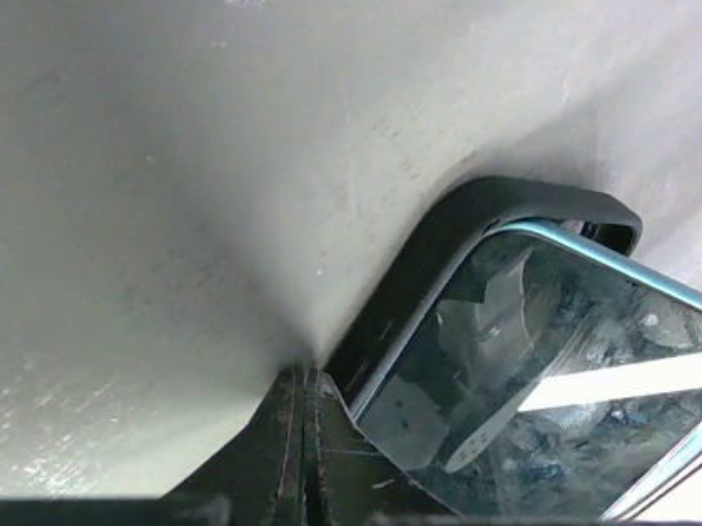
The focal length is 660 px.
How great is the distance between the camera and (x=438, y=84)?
110mm

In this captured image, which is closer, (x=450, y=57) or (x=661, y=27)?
(x=450, y=57)

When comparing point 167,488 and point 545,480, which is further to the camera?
point 545,480

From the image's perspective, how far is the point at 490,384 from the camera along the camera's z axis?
0.164 meters

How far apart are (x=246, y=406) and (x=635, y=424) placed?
97 millimetres

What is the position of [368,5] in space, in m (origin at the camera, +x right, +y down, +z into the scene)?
(0.002, -0.034, 0.090)

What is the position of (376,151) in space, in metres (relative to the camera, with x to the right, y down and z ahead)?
(0.004, -0.019, 0.112)

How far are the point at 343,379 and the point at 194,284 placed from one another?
59mm

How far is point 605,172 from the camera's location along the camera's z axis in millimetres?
172

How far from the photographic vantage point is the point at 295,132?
0.098m

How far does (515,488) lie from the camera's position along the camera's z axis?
17.5 centimetres

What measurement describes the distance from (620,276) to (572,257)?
1.3 cm

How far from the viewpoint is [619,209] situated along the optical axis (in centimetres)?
16.6

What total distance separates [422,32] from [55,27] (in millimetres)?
53

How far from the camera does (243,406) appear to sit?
14.5 cm

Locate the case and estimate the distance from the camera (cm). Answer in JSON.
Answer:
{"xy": [492, 212], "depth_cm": 13.1}

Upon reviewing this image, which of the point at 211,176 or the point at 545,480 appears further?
the point at 545,480

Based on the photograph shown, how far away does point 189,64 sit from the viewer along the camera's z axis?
0.080 metres
